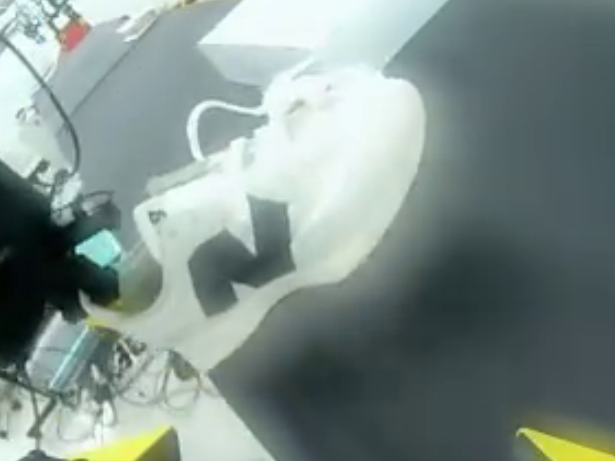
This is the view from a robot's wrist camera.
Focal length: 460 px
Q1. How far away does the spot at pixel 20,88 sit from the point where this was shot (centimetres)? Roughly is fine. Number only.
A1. 347

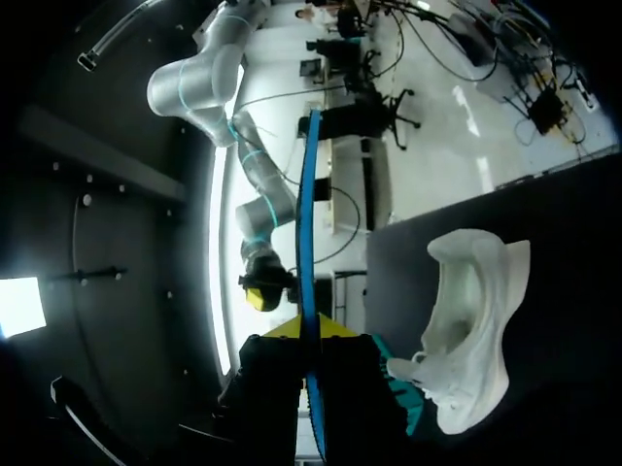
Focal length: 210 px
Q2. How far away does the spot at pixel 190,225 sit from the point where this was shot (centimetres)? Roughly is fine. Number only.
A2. 295

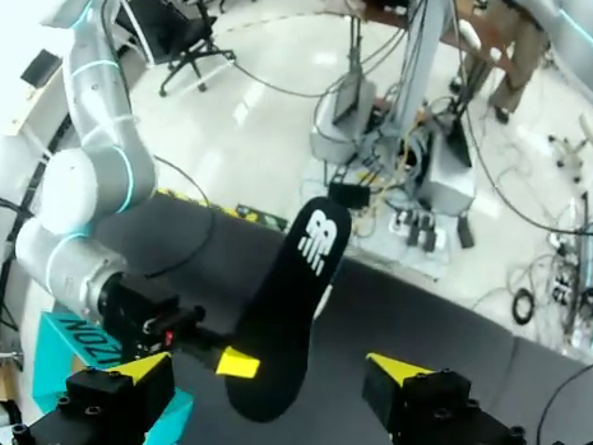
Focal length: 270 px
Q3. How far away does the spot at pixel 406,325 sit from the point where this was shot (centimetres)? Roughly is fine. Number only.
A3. 45

